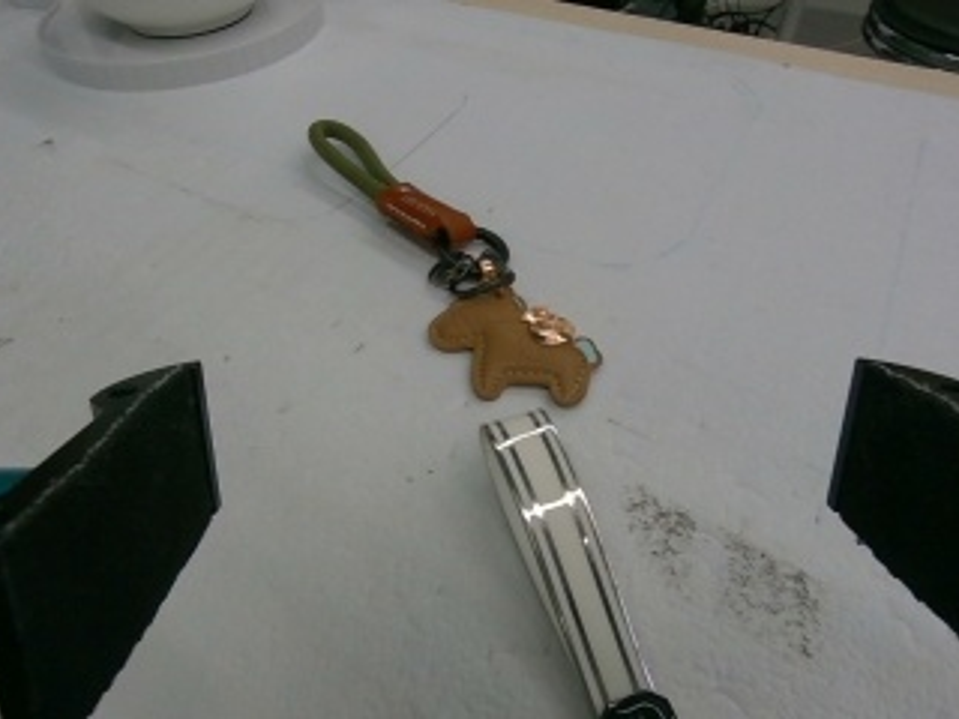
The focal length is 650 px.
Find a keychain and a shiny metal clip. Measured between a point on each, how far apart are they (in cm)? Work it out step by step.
Keychain: at (463, 262), depth ≈ 23.5 cm
Shiny metal clip: at (558, 546), depth ≈ 15.2 cm
Offset across the image ≈ 8.1 cm
Depth offset = 23.5 - 15.2 = 8.3 cm
Distance = √(offset across the image² + depth offset²) = √(8.1² + 8.3²) = 11.6 cm
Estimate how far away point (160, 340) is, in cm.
22.3
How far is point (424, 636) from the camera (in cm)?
15.3
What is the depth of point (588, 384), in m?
0.199
